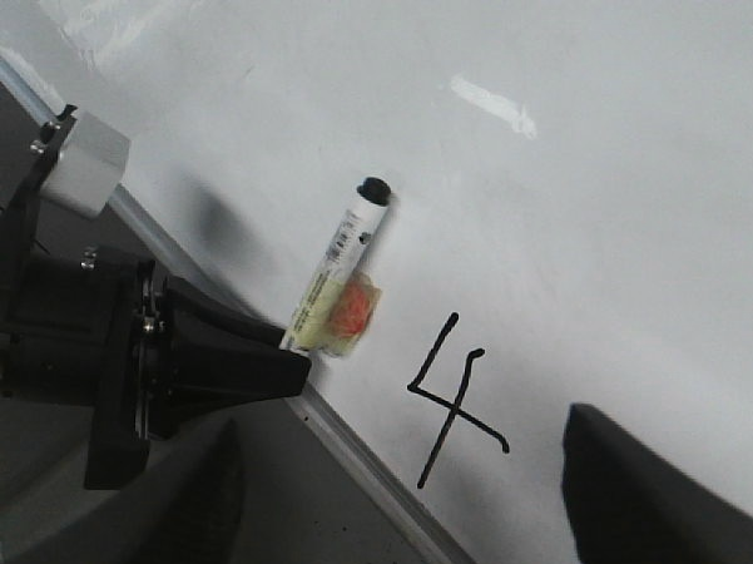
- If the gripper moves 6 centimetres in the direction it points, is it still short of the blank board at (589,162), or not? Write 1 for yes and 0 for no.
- 1
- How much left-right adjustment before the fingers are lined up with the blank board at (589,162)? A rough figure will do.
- Right 7 centimetres
